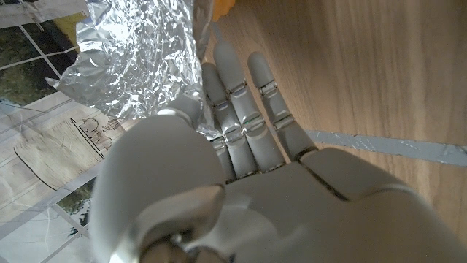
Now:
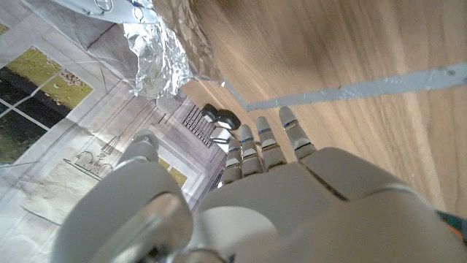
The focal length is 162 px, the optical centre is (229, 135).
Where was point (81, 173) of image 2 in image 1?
[81, 137]
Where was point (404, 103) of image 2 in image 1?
[415, 169]
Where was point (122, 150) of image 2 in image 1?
[126, 130]
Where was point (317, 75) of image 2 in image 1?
[335, 118]
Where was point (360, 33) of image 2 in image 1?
[387, 91]
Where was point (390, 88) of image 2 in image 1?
[404, 150]
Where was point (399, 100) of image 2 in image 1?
[410, 165]
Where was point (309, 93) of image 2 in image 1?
[323, 132]
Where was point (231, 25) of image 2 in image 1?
[268, 50]
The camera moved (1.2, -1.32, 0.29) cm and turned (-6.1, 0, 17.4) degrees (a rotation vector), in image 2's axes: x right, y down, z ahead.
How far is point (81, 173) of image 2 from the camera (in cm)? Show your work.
Match in image 1: (81, 137)
Lens distortion: small
Corrected for the turn = (81, 137) rotated by (6.1, 0, -17.4) degrees = (87, 164)
Shift in y = 164 - 173 = -9 px, too small to triangulate
Depth by eye ≈ 38.6 cm
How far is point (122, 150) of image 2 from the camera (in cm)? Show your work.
Match in image 1: (126, 130)
Lens distortion: small
Corrected for the turn = (126, 130) rotated by (6.1, 0, -17.4) degrees = (127, 144)
Shift in y = 144 - 150 = -6 px, too small to triangulate
Depth by eye ≈ 43.2 cm
